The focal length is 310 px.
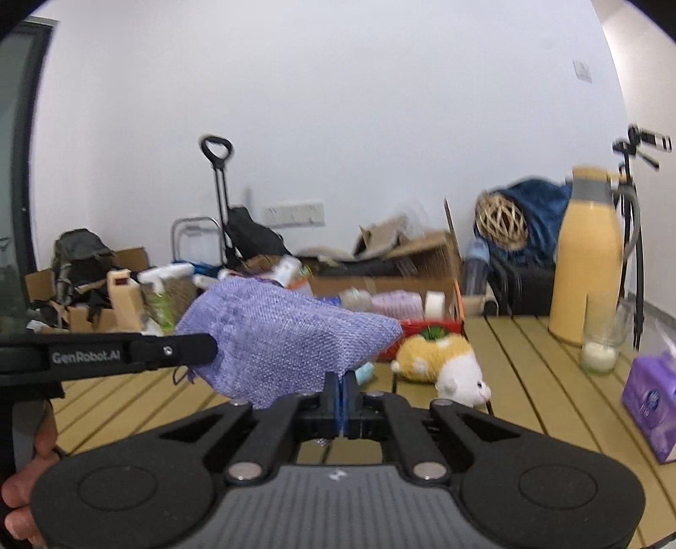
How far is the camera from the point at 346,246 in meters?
1.208

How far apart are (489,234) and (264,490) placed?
1054 mm

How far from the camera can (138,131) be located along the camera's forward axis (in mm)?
1199

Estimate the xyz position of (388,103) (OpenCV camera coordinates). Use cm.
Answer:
(18.6, -75.7, 99.1)

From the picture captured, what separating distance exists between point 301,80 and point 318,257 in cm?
79.2

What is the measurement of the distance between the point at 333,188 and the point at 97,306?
0.953 metres

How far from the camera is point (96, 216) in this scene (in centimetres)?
139.5

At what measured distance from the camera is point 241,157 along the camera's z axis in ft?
3.846

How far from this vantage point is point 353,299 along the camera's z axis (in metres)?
0.601

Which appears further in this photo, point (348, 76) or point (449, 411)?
point (348, 76)

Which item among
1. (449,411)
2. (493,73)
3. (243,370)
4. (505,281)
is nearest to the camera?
(449,411)

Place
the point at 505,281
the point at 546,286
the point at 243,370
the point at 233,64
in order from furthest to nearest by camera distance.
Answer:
1. the point at 233,64
2. the point at 546,286
3. the point at 505,281
4. the point at 243,370

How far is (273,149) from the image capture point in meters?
1.138

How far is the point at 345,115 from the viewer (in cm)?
104.0

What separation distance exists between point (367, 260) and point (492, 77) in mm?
939

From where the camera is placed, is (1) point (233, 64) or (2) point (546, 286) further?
(1) point (233, 64)

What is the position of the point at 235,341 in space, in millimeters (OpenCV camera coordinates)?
(-65, 23, 188)

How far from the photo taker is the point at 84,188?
4.440ft

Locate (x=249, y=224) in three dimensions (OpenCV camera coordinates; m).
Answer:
(-0.310, -0.284, 1.040)

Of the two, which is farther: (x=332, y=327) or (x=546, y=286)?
(x=546, y=286)

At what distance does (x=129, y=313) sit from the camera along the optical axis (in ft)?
2.003

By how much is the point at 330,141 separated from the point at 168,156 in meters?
0.797

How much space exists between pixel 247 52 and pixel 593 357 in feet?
5.129
